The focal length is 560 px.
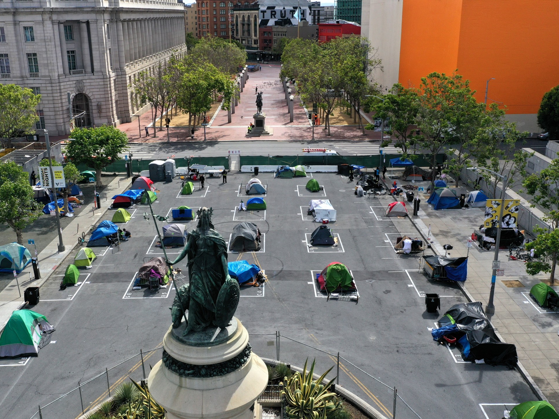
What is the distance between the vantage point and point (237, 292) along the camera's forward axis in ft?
55.7

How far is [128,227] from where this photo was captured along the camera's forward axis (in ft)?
146

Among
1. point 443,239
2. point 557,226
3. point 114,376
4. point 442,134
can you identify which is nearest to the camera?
point 114,376

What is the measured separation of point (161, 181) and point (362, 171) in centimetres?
2066

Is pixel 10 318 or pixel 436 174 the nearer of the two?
pixel 10 318

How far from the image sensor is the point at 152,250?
4019 cm

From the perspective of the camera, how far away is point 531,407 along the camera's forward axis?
21811 mm

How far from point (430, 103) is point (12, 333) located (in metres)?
42.4

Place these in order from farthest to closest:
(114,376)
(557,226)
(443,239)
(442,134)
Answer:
(442,134), (443,239), (557,226), (114,376)

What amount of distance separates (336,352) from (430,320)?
621 centimetres

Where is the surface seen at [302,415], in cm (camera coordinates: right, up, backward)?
(85, -777, -2129)

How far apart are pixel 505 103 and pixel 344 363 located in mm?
58105

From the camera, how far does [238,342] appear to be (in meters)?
17.0

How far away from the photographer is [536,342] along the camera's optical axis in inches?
1135

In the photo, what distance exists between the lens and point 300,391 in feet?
72.1

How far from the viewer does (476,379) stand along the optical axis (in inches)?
1011

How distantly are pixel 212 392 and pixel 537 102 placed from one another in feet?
230

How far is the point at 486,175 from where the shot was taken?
149ft

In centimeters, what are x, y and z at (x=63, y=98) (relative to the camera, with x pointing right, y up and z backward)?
(-3052, 1572, -7839)

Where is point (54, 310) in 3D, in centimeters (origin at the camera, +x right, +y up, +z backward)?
(-1286, -580, -3173)

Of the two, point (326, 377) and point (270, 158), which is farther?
point (270, 158)

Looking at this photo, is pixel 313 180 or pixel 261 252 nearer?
pixel 261 252

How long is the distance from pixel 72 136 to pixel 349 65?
138 ft
